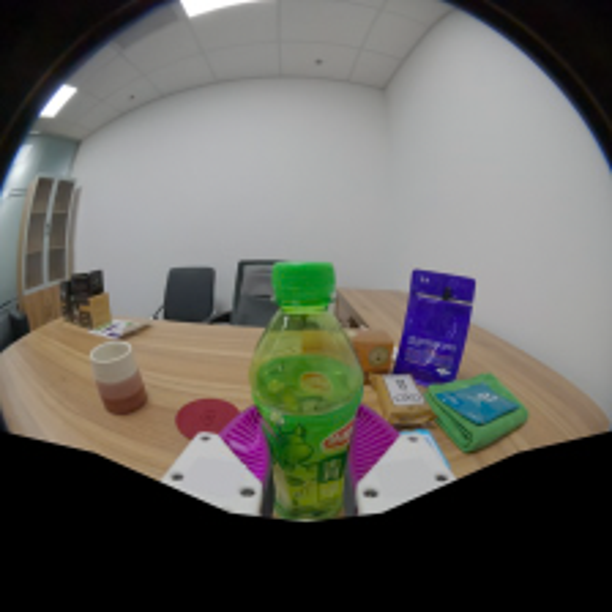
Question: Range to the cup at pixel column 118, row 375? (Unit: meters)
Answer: 0.22 m

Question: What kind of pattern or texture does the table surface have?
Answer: Wood grain

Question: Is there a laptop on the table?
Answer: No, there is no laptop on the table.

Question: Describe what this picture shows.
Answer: A gripper holds a green-capped drink bottle over a wooden table with a cup, a red coaster, a purple bag and a folded green cloth, in an office with white walls and dark chairs.

